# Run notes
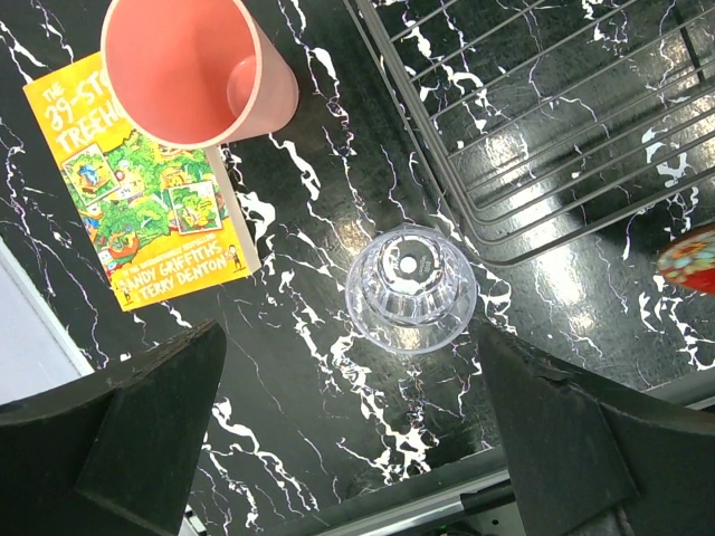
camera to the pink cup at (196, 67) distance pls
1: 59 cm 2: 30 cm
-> 2: 30 cm
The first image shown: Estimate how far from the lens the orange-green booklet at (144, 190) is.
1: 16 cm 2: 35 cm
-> 2: 35 cm
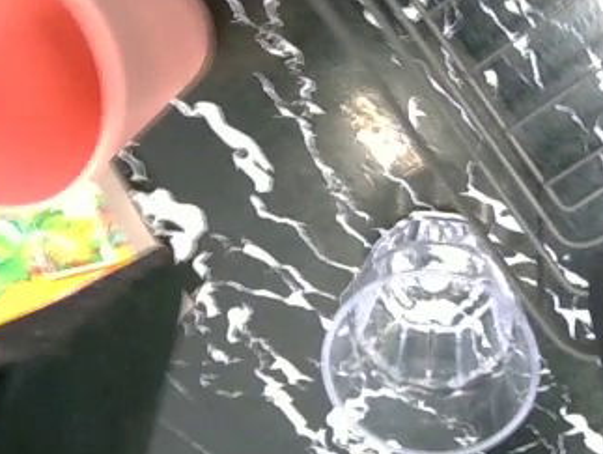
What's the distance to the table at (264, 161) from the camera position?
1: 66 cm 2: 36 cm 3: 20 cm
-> 2: 36 cm
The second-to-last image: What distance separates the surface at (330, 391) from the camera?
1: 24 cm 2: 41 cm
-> 2: 41 cm
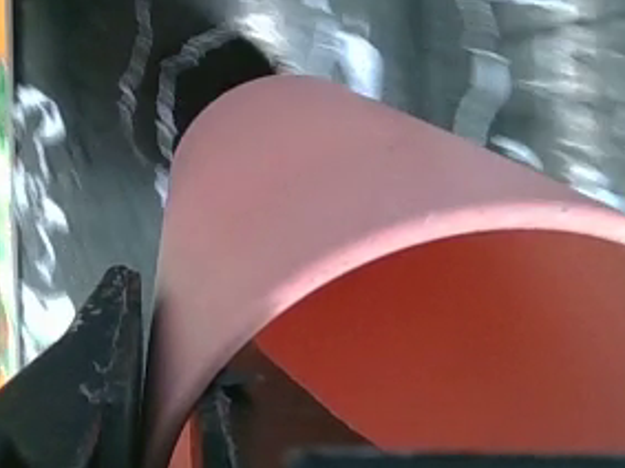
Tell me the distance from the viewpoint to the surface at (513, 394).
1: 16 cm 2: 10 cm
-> 1: 16 cm
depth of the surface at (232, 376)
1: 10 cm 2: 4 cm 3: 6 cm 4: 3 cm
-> 1: 10 cm
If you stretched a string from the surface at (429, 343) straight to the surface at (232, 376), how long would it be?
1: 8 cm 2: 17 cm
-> 1: 8 cm
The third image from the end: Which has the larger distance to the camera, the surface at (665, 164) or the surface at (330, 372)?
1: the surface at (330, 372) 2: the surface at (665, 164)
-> 1: the surface at (330, 372)
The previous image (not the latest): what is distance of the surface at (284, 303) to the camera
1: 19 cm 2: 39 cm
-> 2: 39 cm
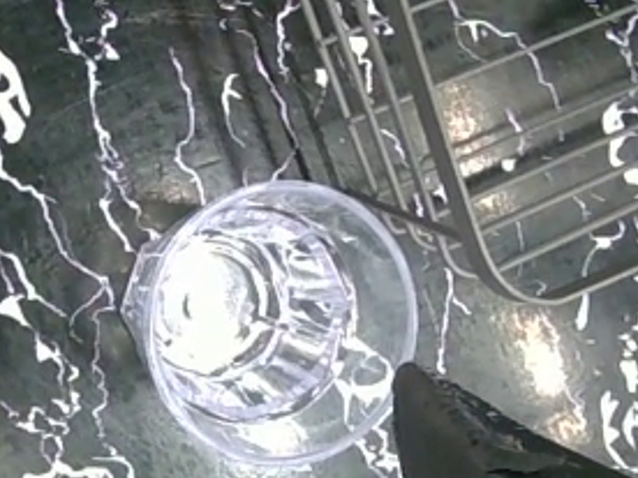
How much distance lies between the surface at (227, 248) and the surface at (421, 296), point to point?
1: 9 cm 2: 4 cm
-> 1: 9 cm
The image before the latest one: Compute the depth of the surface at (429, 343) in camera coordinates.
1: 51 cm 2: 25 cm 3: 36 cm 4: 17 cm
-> 4: 17 cm
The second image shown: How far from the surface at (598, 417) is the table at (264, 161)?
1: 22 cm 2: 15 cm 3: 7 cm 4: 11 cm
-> 1: 22 cm
